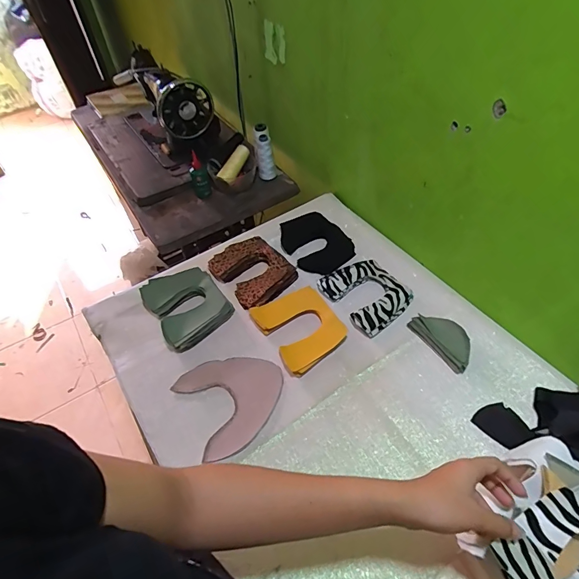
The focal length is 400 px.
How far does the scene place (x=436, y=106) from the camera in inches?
24.95

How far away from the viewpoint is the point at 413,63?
2.125ft

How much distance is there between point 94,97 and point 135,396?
132.9 cm

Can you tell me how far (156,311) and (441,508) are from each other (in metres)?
0.587

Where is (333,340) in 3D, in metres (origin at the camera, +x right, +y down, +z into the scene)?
(0.077, 0.089, 0.692)

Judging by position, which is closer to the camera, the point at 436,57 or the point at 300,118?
the point at 436,57

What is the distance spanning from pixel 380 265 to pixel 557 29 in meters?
0.443

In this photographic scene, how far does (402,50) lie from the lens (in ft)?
2.135

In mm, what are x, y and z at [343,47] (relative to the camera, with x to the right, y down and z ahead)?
(105, -468, 768)

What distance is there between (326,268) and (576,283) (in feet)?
1.418

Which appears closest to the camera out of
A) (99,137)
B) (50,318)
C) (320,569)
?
(320,569)

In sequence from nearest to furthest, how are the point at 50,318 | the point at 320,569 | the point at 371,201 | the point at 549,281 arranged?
the point at 320,569, the point at 549,281, the point at 371,201, the point at 50,318

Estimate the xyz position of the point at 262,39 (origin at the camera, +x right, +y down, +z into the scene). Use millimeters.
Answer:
(-65, -606, 962)

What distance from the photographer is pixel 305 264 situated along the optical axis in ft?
2.763

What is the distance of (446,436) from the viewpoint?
58.4 centimetres

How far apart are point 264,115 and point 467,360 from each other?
0.889 meters

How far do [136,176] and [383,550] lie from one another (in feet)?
3.409

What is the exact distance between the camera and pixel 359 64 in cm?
74.5

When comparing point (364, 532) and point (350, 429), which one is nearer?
point (364, 532)

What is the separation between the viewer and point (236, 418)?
624 millimetres

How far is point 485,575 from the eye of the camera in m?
0.471

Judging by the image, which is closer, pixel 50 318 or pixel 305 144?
pixel 305 144

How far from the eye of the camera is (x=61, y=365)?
163.4 centimetres
